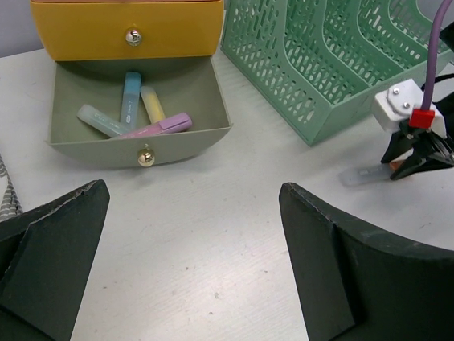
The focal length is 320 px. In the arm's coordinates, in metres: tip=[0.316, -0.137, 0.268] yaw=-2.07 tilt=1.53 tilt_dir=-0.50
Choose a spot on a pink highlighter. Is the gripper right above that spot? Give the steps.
Pink highlighter: pixel (180, 122)
Going straight down, the gripper lands at: (177, 303)
Offset right in the image ~ -0.010 m
Offset up in the image ~ 0.213 m
Image right, in the arm's axes = (cos(yaw), sin(yaw)) = (cos(-2.07), sin(-2.07)) = (-0.479, -0.878)
Image up, in the arm's axes = (-sin(yaw), cos(yaw)) = (0.878, -0.479)
Move = offset right * image right + offset up * image up = -0.010 * (-0.479, -0.878) + 0.213 * (0.878, -0.479) = (0.192, -0.093) m
Target = tip + move = (0.316, -0.137) + (0.192, -0.093) = (0.508, -0.230) m
Length of the move = sqrt(0.192**2 + (-0.093)**2) = 0.213 m
Lined up (within 0.02 m)? 0.213 >= 0.02, so no
